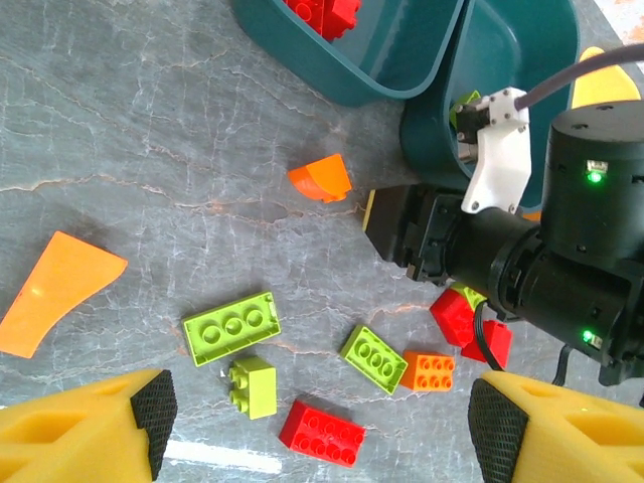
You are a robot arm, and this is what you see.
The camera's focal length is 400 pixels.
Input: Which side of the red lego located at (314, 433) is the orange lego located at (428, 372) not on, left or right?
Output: left
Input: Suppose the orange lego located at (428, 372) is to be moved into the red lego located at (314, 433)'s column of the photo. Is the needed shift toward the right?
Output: no
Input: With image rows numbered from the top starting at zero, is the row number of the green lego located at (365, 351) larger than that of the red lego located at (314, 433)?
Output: no
